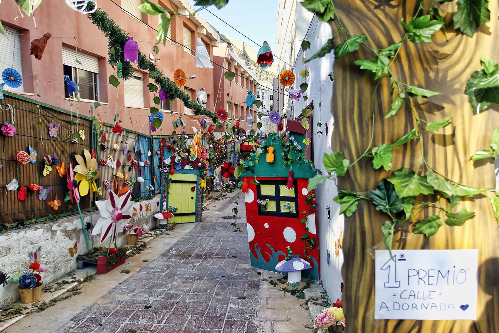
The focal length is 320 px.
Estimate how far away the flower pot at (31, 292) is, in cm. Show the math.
Opposite edges: (18, 291), (41, 291)
Real span ≈ 33.3 cm
Span in the image = 41 − 18 = 23 px
Distance from the camera = focal length × real span ÷ span in the image = 320 × 33.3 ÷ 23 = 463.3 cm
